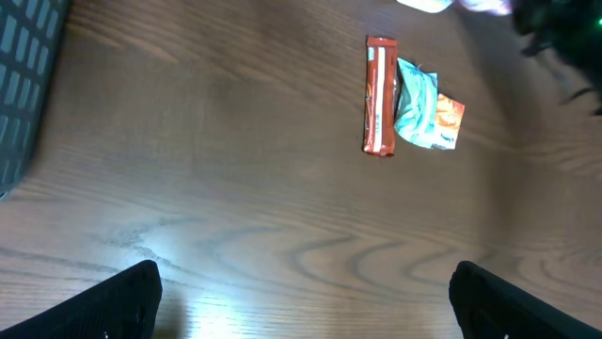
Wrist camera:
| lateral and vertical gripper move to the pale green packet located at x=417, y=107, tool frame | Right: 16.7cm, down: 4.2cm. |
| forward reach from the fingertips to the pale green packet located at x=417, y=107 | 37.2cm. |
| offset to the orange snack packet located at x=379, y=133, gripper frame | Right: 11.1cm, down: 7.6cm, forward: 35.4cm. |
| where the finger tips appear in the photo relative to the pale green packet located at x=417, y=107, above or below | Below. |
